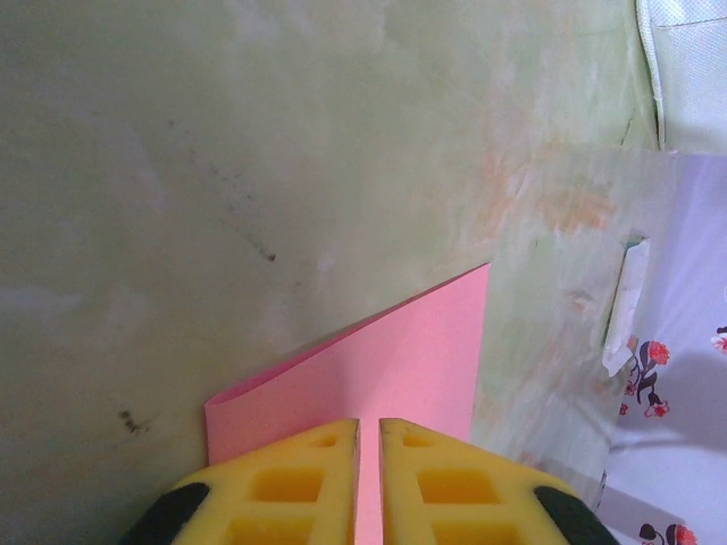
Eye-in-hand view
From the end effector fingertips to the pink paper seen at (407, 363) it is 2.2 cm.
